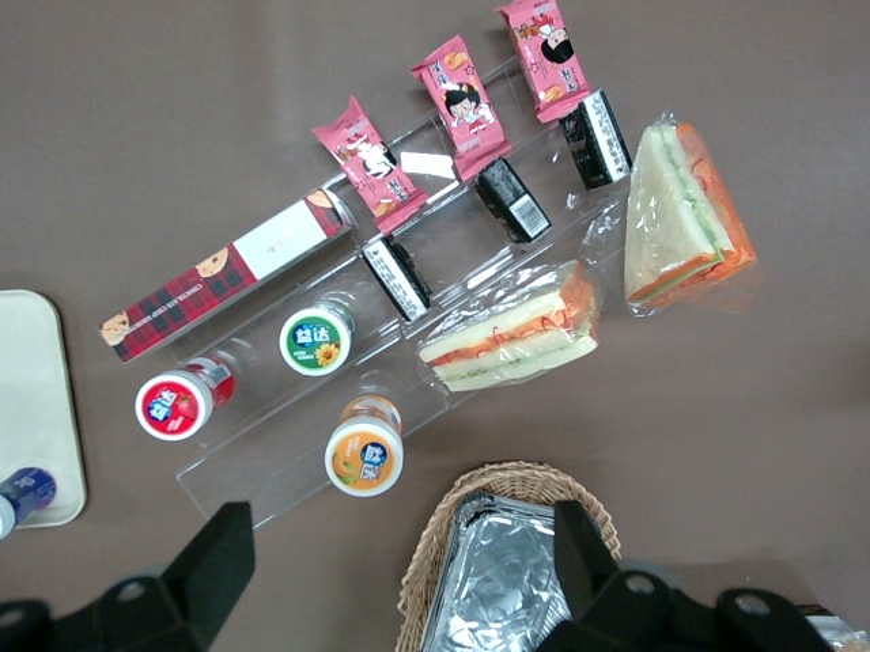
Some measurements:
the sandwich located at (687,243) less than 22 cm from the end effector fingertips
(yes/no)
no
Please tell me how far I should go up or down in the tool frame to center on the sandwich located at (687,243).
8.3 cm up
